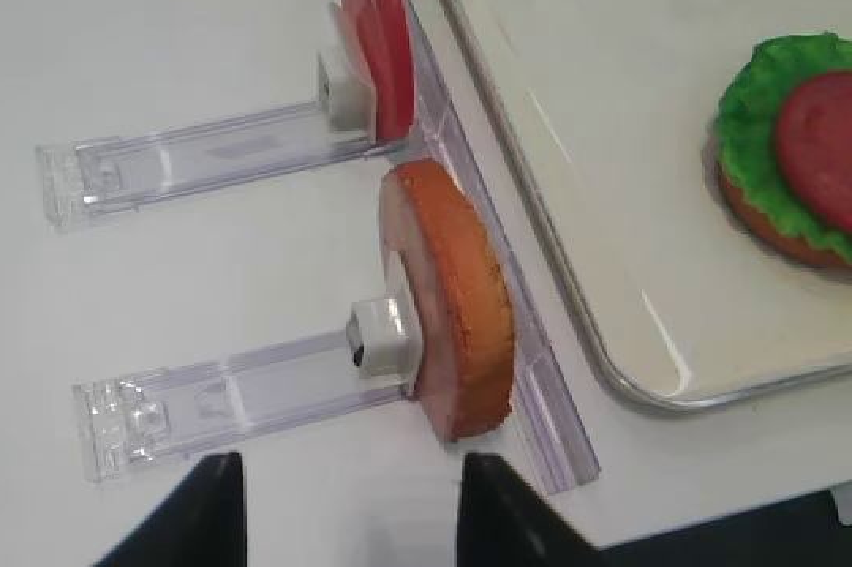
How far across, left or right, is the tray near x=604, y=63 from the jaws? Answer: Right by 0.124 metres.
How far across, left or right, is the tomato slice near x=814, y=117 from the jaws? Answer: Right by 0.195 metres.
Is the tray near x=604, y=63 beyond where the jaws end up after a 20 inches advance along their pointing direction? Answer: No.
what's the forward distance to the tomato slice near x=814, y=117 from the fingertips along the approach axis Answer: 0.225 metres.
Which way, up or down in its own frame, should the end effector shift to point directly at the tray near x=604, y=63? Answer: Up.
